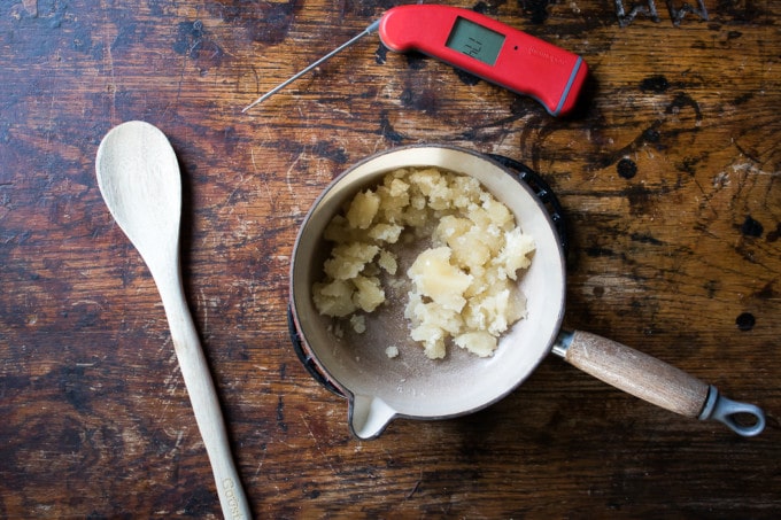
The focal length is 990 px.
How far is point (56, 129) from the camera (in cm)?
71.1
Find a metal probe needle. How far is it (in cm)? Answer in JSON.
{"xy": [314, 64], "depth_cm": 70.2}
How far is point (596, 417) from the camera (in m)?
0.710
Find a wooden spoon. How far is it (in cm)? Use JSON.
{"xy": [157, 245], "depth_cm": 69.4}
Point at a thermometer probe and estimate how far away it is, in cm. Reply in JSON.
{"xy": [476, 53], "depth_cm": 69.6}
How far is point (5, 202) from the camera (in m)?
0.708
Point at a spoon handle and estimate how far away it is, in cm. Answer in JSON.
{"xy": [203, 396], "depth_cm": 69.5}
